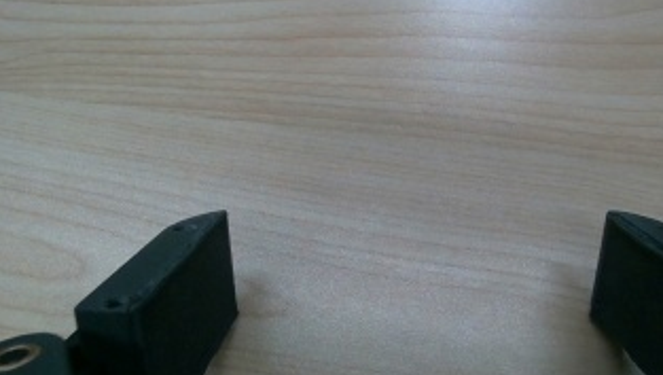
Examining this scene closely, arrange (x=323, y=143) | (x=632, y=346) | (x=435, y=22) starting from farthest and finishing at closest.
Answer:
(x=435, y=22) → (x=323, y=143) → (x=632, y=346)

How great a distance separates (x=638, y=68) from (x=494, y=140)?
0.054 metres

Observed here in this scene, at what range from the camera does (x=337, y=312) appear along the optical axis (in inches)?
4.05

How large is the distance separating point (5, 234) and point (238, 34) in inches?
3.33

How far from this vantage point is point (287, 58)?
145 mm

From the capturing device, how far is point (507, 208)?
11.2 centimetres

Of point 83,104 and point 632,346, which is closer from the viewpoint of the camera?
point 632,346

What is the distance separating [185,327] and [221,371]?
0.103ft

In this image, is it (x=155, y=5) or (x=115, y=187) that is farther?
(x=155, y=5)

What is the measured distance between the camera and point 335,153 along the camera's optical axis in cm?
12.5

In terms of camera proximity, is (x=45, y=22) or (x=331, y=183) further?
(x=45, y=22)

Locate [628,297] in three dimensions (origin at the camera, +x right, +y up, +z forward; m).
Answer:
(0.051, -0.019, 0.074)

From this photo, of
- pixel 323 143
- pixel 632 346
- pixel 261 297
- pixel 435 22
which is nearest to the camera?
pixel 632 346

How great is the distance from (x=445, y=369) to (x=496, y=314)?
0.056 ft

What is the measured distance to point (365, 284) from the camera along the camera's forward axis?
4.16 inches

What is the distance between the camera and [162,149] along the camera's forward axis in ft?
0.430

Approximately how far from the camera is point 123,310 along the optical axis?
61 millimetres

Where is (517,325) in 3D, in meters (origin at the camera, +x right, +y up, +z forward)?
(0.041, -0.031, 0.097)

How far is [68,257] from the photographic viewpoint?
11.6 cm

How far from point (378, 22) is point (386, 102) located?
0.112ft

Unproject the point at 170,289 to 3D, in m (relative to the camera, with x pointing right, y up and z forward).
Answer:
(-0.023, -0.015, 0.069)

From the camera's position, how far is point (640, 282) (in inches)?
2.79
